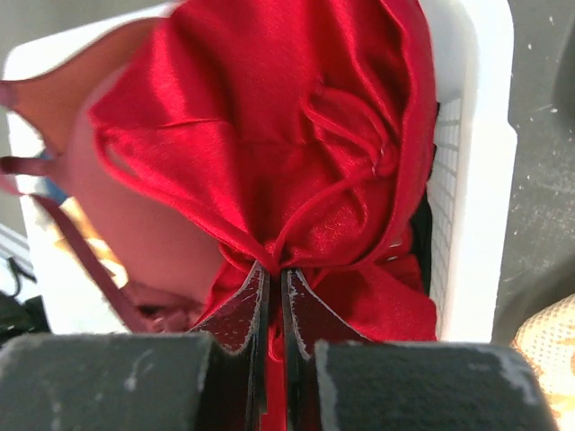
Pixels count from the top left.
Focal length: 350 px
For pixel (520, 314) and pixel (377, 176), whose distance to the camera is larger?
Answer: pixel (520, 314)
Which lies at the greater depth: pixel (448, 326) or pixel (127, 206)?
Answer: That would be pixel (127, 206).
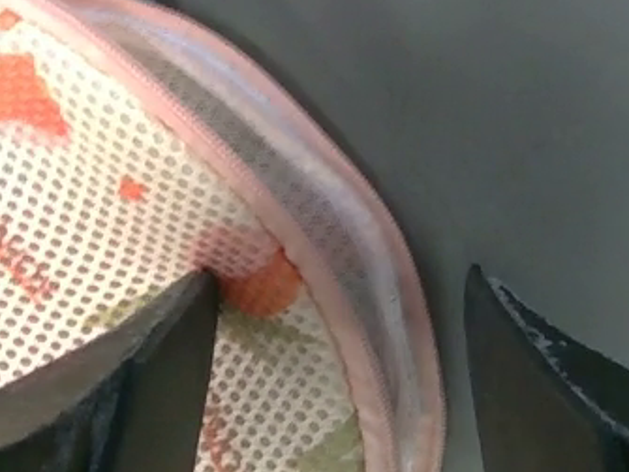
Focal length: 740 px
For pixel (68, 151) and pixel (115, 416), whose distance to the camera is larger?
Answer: pixel (68, 151)
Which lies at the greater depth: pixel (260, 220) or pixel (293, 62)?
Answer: That would be pixel (293, 62).
